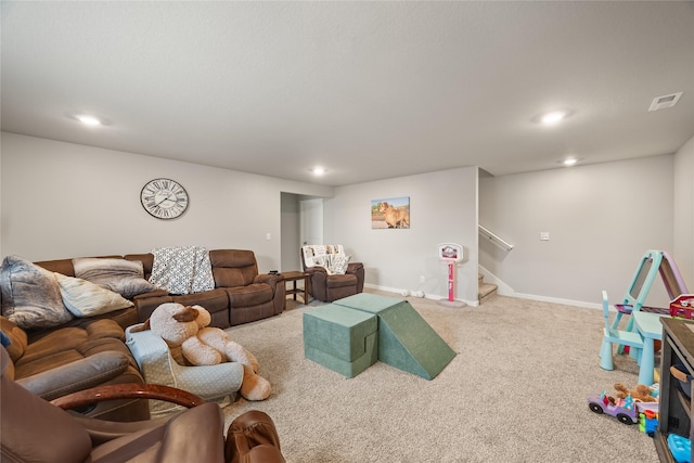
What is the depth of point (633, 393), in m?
1.749
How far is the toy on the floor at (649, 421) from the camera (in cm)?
155.5
